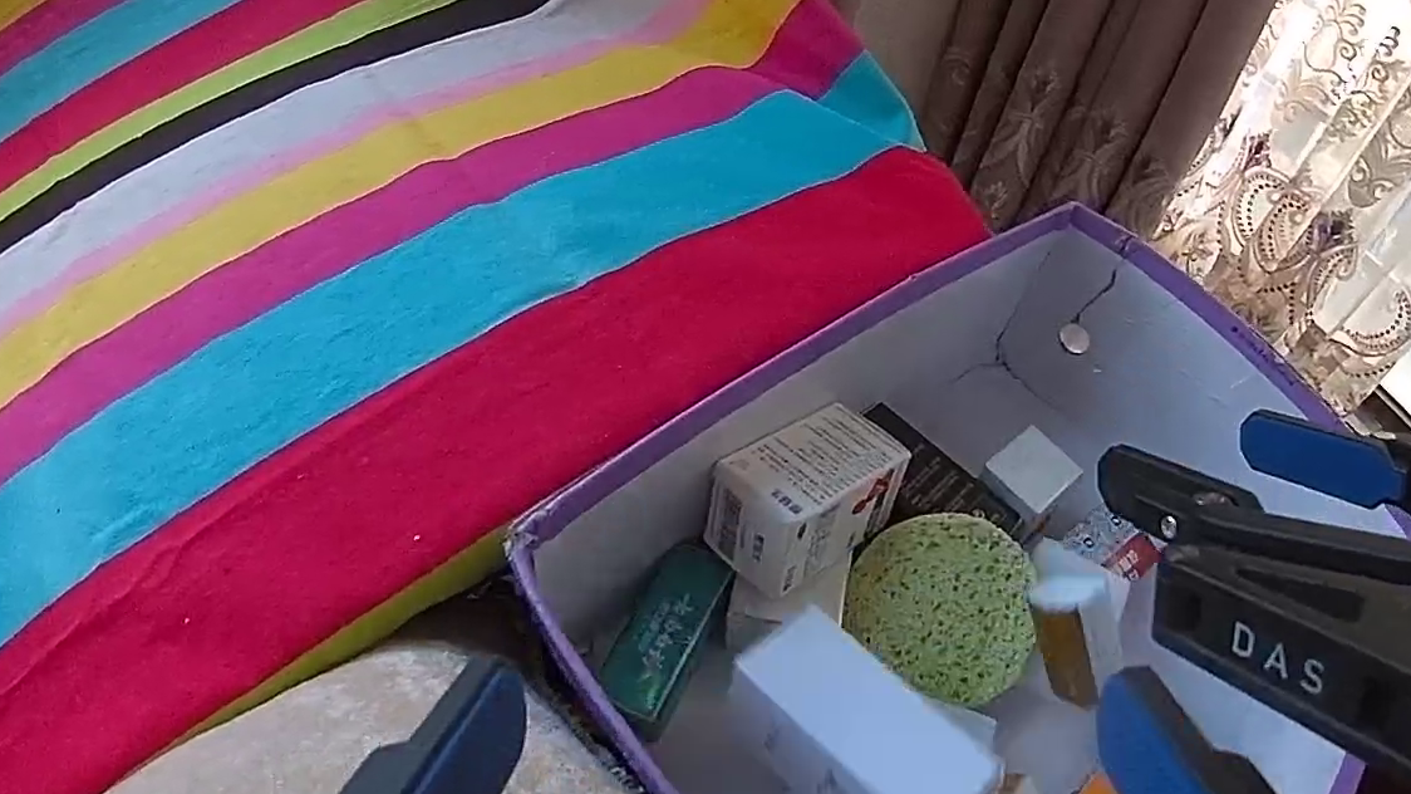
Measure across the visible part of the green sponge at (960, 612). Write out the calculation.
Physical span ≈ 7.8 cm
Edge pixels: (875, 540), (1025, 666)
Span in pixels = √((1025 − 875)² + (666 − 540)²) = 196 px
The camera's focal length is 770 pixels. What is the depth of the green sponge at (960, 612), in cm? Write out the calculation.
Distance from the camera = focal length × physical span / span in pixels = 770 × 7.8 / 196 = 30.6 cm
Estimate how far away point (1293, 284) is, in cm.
87.5
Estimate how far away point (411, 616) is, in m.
0.19
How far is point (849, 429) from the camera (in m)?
0.30
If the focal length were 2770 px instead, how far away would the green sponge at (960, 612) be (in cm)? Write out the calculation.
Distance from the camera = focal length × physical span / span in pixels = 2770 × 7.8 / 196 = 110.2 cm
